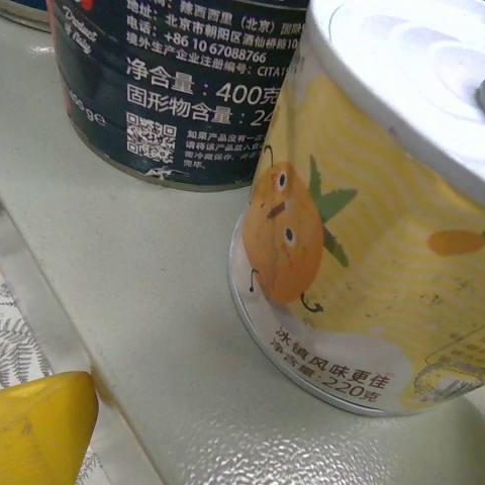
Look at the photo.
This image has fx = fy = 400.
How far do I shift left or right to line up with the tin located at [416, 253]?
Roughly 1.6 cm to the right.
